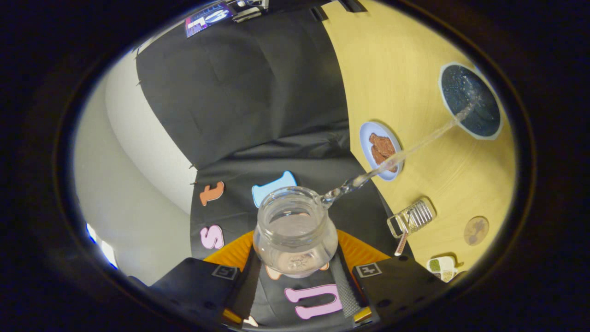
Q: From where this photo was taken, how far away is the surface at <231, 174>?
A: Around 1170 millimeters
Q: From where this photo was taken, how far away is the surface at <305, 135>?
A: Around 1060 millimeters
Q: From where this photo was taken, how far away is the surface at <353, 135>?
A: Around 632 millimeters
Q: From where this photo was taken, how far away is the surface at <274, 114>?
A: Around 868 millimeters
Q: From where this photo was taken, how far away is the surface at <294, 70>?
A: Around 570 millimeters
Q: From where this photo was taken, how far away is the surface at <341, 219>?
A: Around 638 millimeters
